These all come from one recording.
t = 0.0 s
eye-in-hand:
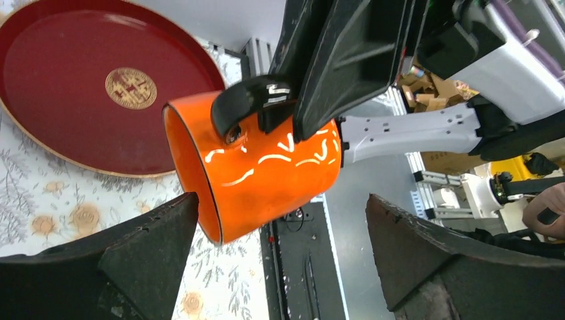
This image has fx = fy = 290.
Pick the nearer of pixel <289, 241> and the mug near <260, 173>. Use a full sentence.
Of pixel <289, 241> and the mug near <260, 173>, the lower depth value goes to the mug near <260, 173>.

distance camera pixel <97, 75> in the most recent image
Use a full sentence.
Measured from the camera, pixel <97, 75> in the most recent image is 41.1 cm away.

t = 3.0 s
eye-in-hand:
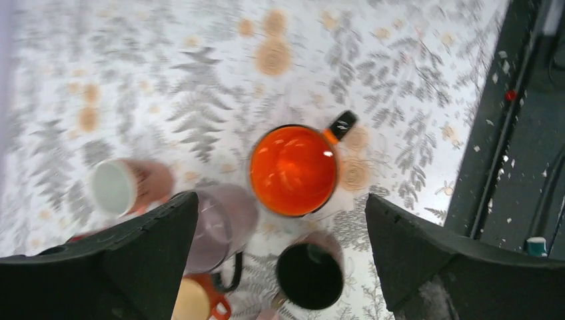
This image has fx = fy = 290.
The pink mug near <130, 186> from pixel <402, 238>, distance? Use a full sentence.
The 3D distance between the pink mug near <130, 186> and pixel <402, 238> comes to 31.3 cm.

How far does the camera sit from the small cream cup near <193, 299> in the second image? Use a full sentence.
Relative to the camera, the small cream cup near <193, 299> in the second image sits at a depth of 34.5 cm.

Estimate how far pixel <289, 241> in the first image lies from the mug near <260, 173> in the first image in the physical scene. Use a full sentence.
Measured point to point, the mug near <260, 173> in the first image and pixel <289, 241> in the first image are 38.4 cm apart.

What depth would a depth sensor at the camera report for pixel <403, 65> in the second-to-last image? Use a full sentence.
The camera is separated from pixel <403, 65> in the second-to-last image by 16.1 cm.

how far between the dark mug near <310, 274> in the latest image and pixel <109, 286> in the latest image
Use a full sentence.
A straight line from the dark mug near <310, 274> in the latest image to pixel <109, 286> in the latest image would be 27.9 cm long.

